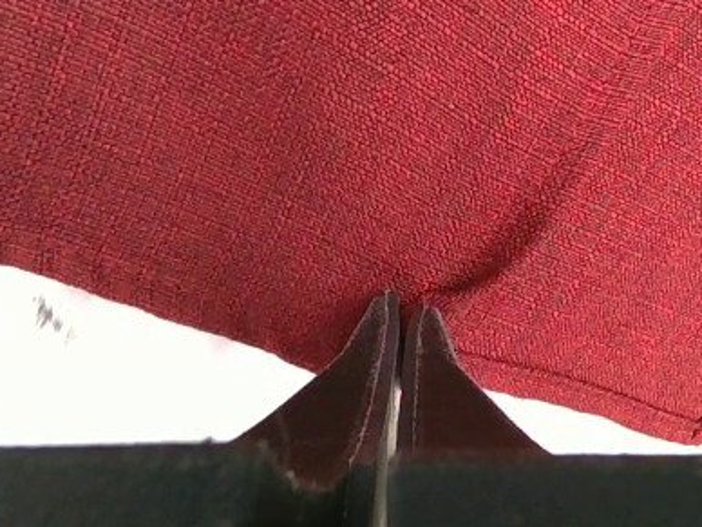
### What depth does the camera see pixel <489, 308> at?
The distance from the camera to pixel <489, 308> is 15.5 cm.

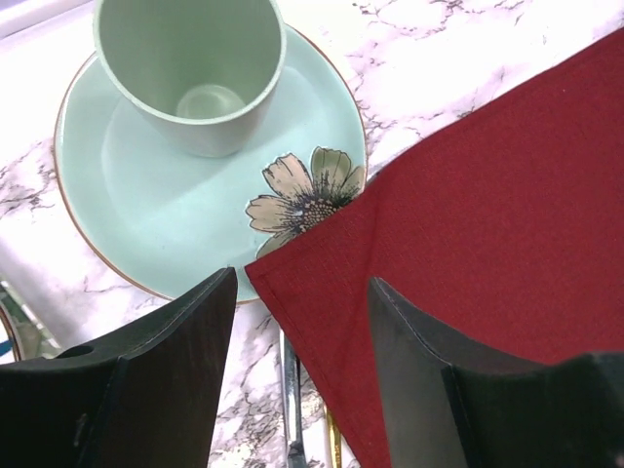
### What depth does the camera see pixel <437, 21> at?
The distance from the camera to pixel <437, 21> is 30.7 cm.

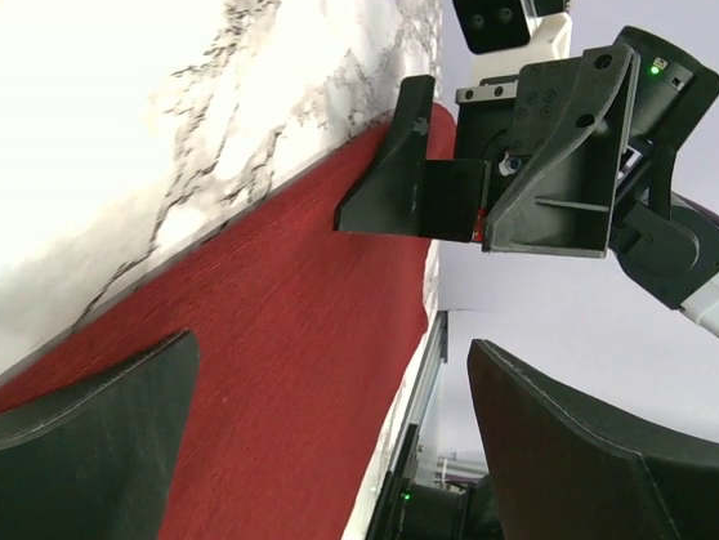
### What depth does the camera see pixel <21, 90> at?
The distance from the camera to pixel <21, 90> is 9.8 cm.

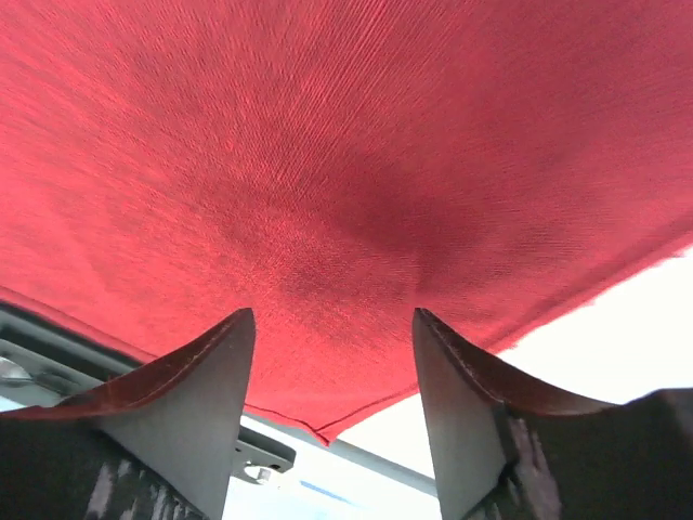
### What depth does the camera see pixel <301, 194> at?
The distance from the camera to pixel <301, 194> is 14.3 cm.

